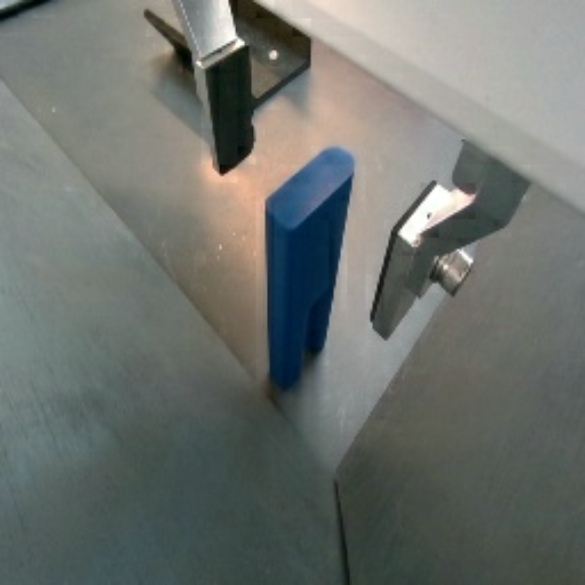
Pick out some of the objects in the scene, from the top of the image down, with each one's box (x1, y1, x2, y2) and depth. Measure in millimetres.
- black metal bracket: [144, 0, 311, 107]; 356 mm
- blue plastic block: [265, 149, 354, 388]; 124 mm

